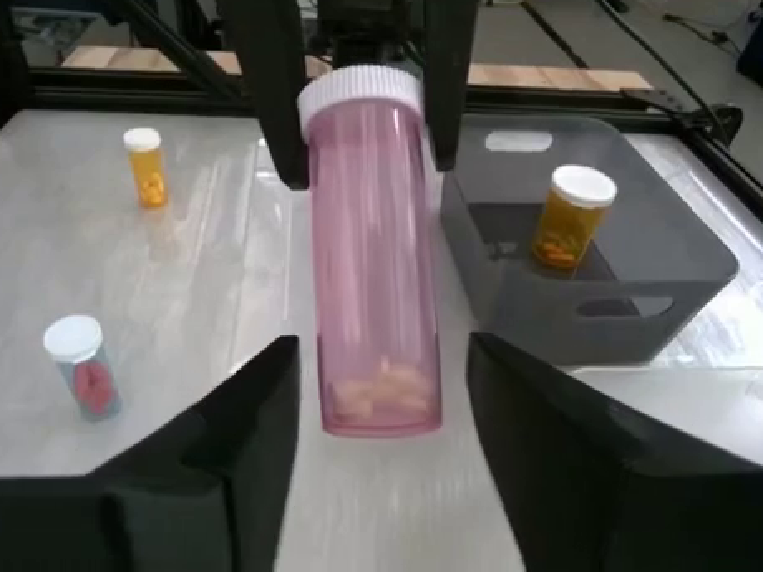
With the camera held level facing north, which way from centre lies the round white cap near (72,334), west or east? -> West
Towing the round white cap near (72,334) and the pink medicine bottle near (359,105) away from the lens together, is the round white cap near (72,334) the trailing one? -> No
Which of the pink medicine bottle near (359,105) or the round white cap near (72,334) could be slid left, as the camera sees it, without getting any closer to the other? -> The round white cap
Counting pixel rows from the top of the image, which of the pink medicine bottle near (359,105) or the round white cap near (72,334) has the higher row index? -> The round white cap
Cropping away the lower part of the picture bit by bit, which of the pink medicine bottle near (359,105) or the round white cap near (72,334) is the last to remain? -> The pink medicine bottle
